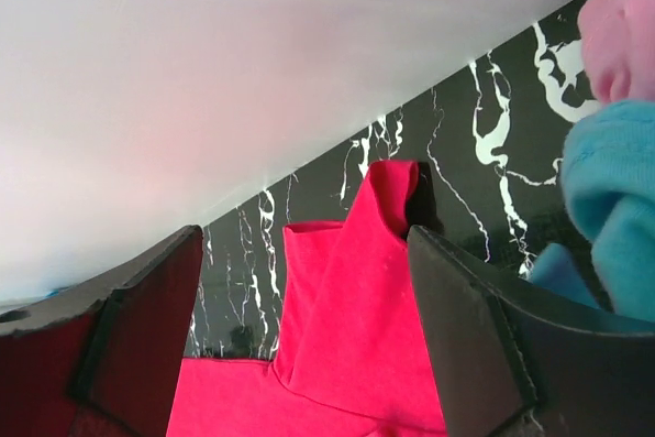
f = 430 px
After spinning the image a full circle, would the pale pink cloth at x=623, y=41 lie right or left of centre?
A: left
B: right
B
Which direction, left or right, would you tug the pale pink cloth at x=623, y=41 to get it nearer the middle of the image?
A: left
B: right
A
